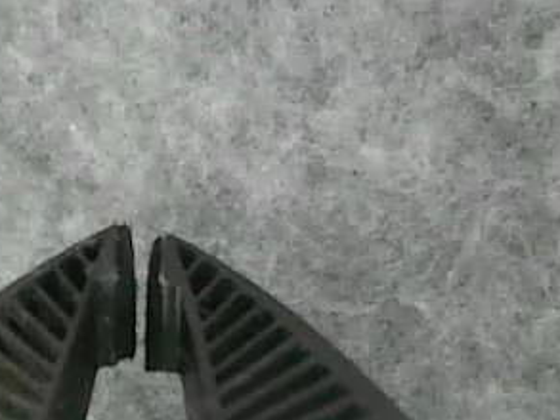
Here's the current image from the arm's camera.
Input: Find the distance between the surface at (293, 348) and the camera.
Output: 102 mm.
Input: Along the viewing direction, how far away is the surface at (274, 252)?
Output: 139 mm.
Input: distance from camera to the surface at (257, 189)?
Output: 139 mm.
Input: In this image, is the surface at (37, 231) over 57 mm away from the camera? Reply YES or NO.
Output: YES.
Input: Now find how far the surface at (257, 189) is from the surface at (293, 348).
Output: 42 mm.
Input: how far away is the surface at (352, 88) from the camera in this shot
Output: 142 mm.
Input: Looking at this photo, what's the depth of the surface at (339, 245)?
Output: 141 mm.
